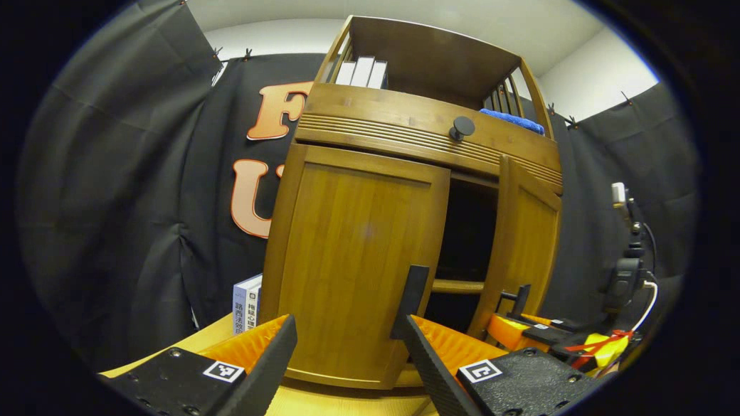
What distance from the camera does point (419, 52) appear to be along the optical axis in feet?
1.946

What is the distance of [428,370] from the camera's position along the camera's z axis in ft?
0.278

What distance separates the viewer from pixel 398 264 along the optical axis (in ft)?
1.144

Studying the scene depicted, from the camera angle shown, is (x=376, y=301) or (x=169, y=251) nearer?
(x=376, y=301)

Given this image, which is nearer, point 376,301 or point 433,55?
point 376,301

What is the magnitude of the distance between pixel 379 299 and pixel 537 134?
1.664ft

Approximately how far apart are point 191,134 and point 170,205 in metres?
0.347

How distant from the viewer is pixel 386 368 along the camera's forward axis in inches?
13.17

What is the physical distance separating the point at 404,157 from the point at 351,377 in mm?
487

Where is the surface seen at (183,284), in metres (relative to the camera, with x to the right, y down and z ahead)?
(-0.765, 0.366, 0.655)

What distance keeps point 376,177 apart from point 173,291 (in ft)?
3.064

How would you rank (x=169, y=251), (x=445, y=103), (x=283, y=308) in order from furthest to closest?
1. (x=169, y=251)
2. (x=445, y=103)
3. (x=283, y=308)

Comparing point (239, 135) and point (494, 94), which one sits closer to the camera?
point (494, 94)

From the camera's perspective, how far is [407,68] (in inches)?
27.11

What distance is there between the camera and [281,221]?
337 mm

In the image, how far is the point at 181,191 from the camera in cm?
67.4

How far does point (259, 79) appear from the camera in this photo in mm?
787

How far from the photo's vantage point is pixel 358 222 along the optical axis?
1.149 feet

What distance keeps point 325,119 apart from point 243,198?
59.0 cm

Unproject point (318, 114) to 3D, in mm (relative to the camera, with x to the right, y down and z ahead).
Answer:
(-90, -191, 368)

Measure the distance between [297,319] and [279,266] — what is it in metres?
0.112

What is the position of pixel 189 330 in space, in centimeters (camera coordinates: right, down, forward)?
(-79.2, 63.0, 62.9)

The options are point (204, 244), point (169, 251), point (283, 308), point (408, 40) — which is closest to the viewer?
point (283, 308)
